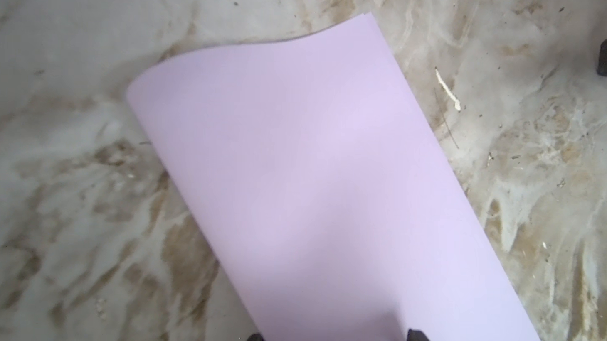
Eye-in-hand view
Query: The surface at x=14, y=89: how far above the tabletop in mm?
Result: 0
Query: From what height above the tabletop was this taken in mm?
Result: 104
